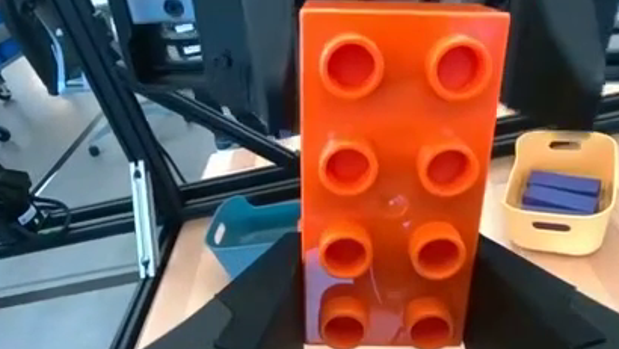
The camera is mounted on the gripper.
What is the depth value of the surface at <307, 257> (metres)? around 0.089 m
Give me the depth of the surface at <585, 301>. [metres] around 0.071 m
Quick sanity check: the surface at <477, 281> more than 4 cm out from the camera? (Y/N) Y
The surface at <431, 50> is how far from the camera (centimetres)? around 7.4 cm
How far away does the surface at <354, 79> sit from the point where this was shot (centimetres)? around 7.7 cm
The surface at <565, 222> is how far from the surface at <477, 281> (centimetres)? around 41.1 cm
